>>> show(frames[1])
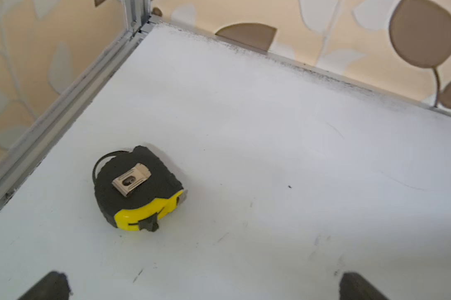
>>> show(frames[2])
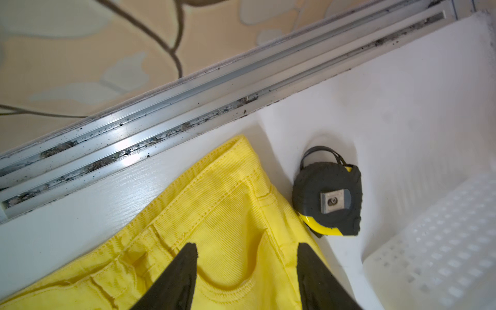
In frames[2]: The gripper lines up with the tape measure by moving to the right.
